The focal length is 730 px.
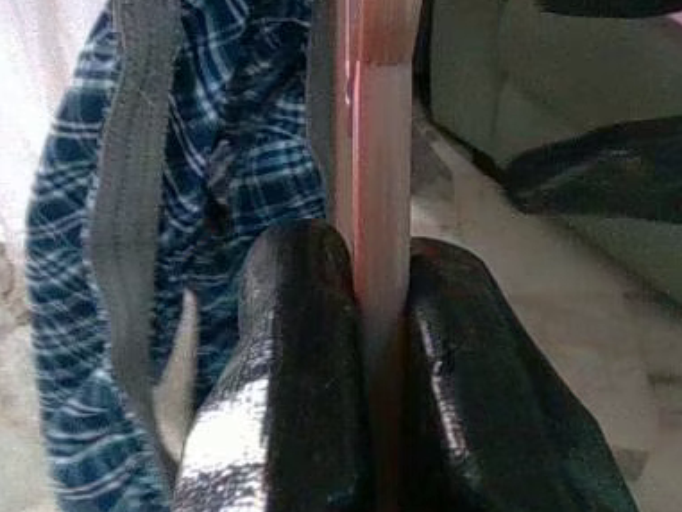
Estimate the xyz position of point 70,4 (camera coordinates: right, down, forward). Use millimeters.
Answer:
(-298, -277, 773)

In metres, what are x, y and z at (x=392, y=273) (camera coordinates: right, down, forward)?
(0.005, 0.002, 0.075)

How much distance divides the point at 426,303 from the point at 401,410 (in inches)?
0.45

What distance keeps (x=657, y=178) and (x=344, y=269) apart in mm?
116

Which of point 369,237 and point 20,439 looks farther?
point 20,439

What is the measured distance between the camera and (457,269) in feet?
0.253

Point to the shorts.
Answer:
(206, 111)

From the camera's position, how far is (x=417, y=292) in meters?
0.075

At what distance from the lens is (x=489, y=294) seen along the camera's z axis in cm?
7.5

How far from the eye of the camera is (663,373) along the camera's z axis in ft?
3.413

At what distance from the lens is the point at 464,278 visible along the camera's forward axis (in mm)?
76

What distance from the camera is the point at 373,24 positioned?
0.227ft

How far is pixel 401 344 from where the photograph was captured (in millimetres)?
76

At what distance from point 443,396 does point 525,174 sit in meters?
0.124

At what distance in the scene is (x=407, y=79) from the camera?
7.2cm

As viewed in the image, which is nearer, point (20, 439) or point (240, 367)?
point (240, 367)
